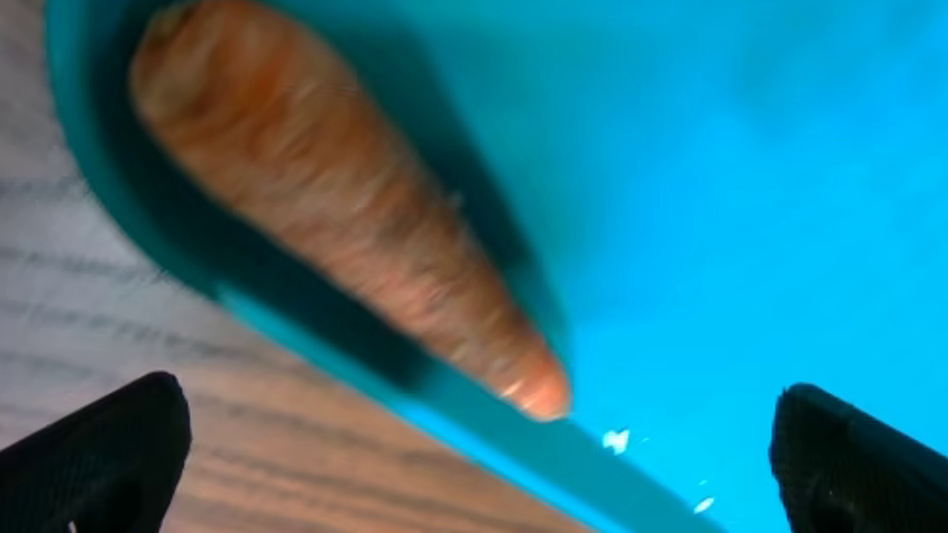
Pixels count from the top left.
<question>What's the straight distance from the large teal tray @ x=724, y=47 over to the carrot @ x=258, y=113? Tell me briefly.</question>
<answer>Estimated: 92 millimeters.</answer>
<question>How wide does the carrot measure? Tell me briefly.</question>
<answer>Looks like 24 millimeters.</answer>
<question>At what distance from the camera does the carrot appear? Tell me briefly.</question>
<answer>81 millimeters from the camera.</answer>
